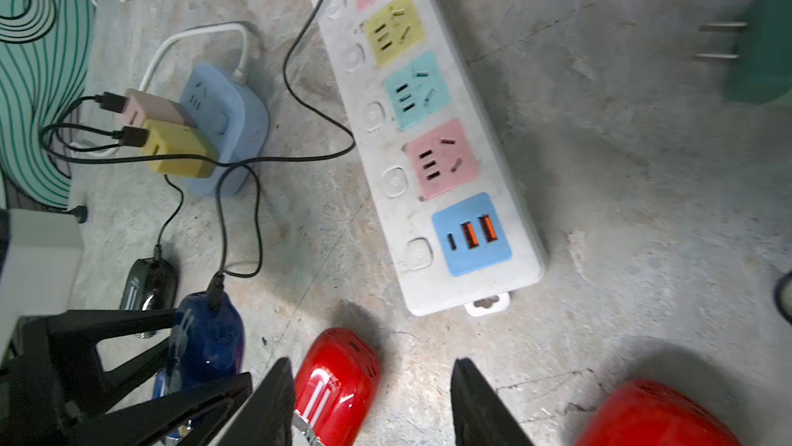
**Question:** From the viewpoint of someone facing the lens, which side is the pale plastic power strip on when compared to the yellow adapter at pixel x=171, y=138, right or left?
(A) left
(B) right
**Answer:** A

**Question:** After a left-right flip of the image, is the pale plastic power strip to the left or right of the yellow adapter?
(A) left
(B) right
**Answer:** A

